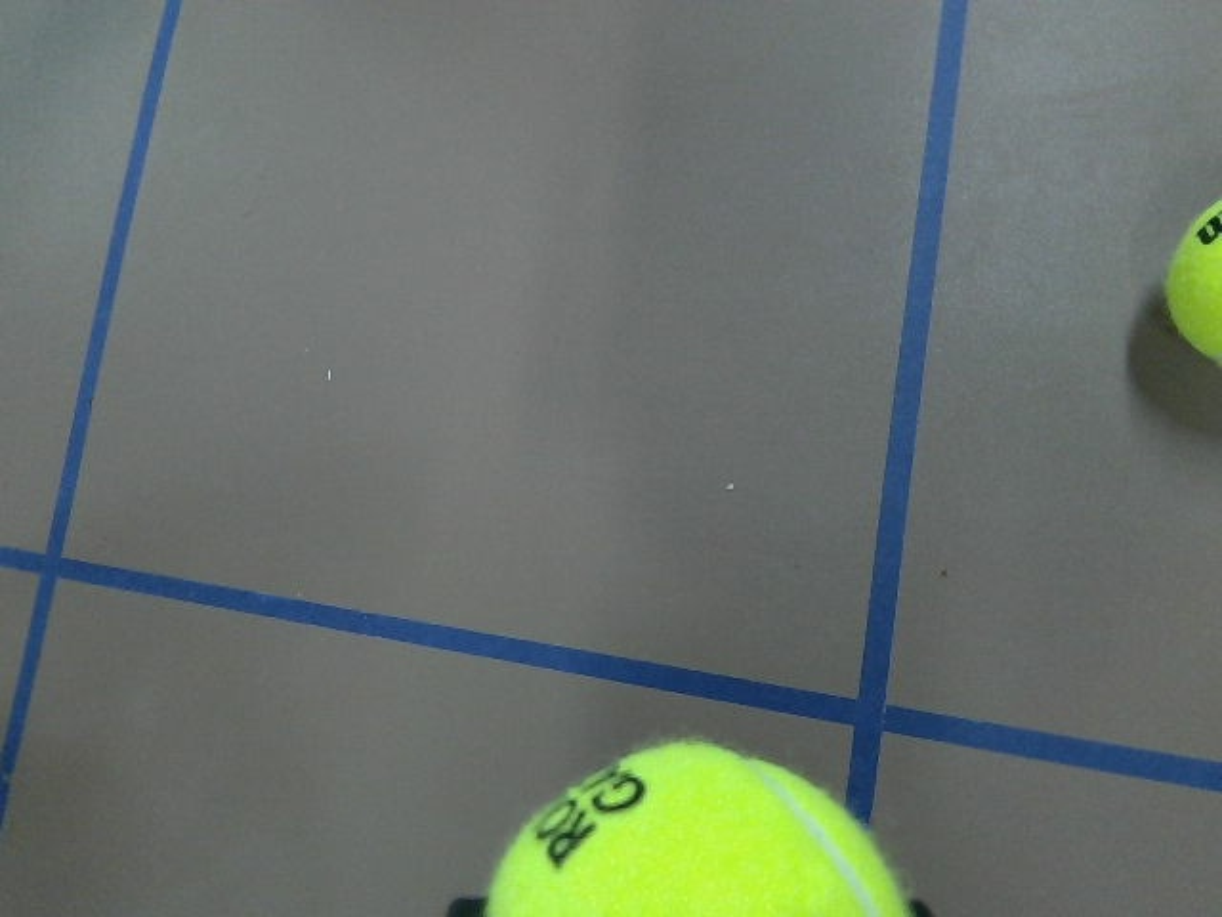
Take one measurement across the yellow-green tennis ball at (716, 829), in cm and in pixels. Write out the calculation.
Physical span ≈ 5.2 cm
Opposite edges: (522, 829), (863, 829)
Apparent span = 863 − 522 = 341 px
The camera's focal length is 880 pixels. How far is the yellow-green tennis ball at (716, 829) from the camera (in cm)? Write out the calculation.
Distance from the camera = focal length × physical span / apparent span = 880 × 5.2 / 341 = 13.4 cm
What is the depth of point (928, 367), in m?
0.352
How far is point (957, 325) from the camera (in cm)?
35.2
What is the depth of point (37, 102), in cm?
49.2
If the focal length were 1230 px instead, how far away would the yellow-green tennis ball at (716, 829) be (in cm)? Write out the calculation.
Distance from the camera = focal length × physical span / apparent span = 1230 × 5.2 / 341 = 18.8 cm
